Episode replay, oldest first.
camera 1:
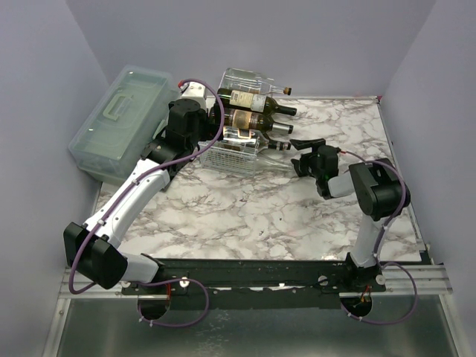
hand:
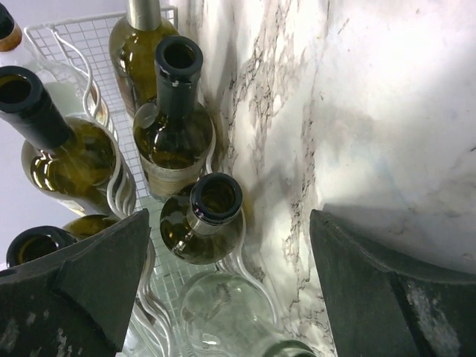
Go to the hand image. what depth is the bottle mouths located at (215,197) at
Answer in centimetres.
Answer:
16.1
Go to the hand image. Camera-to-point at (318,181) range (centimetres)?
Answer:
14.4
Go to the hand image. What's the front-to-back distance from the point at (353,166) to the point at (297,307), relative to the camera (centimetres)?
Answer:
10.7
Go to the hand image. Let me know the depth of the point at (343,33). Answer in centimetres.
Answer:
10.1
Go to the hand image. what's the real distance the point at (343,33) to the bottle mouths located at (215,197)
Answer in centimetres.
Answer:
9.8
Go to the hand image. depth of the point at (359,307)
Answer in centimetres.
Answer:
9.0
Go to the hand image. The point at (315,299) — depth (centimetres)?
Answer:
18.8
